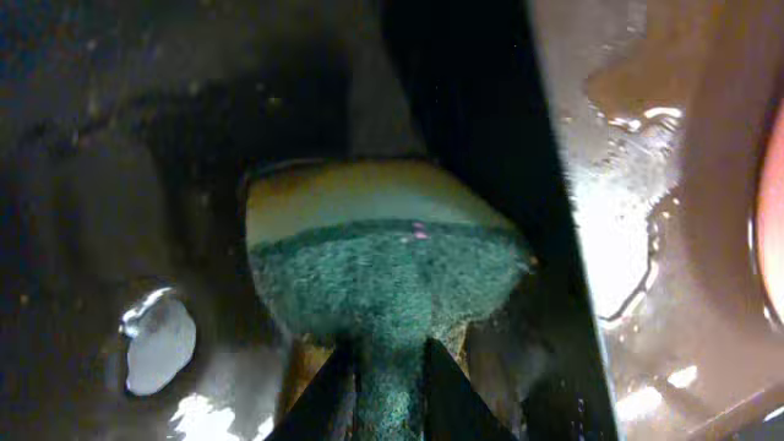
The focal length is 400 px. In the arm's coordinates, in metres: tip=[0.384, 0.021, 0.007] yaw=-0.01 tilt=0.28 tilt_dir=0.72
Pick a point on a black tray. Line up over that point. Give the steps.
Black tray: pixel (123, 183)
Going straight down, the gripper lands at: (388, 362)
Gap right in the picture ~ -0.055 m
Gap up in the picture ~ 0.042 m
Picture right, in the arm's axes = (cos(yaw), sin(yaw)) = (cos(-0.01), sin(-0.01)) = (1.000, -0.010)
Picture up, in the arm's axes = (-sin(yaw), cos(yaw)) = (0.010, 1.000)
Move = gap right * picture right + gap up * picture up = -0.055 * (1.000, -0.010) + 0.042 * (0.010, 1.000) = (-0.055, 0.043) m
Target = tip + move = (0.384, 0.021) + (-0.055, 0.043) = (0.329, 0.064) m
Distance to move = sqrt((-0.055)**2 + 0.043**2) = 0.070 m
Lined up to begin with (within 0.02 m)? 0.070 >= 0.02, so no
